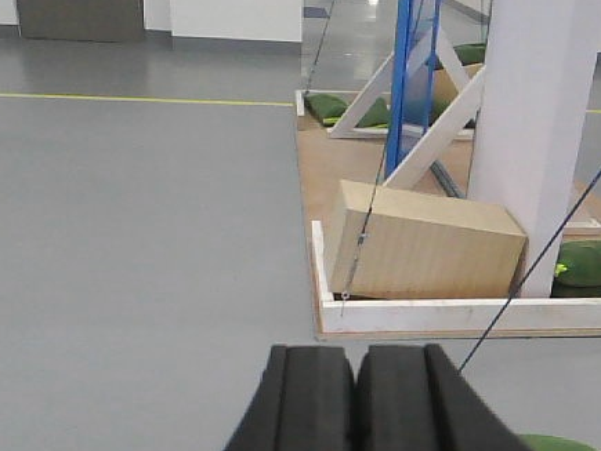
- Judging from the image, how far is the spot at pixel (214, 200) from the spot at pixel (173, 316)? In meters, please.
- 0.81 m.
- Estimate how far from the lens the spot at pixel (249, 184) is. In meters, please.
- 2.73 m.
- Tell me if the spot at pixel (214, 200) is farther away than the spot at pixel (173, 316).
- Yes.
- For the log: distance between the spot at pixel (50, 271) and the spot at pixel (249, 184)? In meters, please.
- 0.90 m.
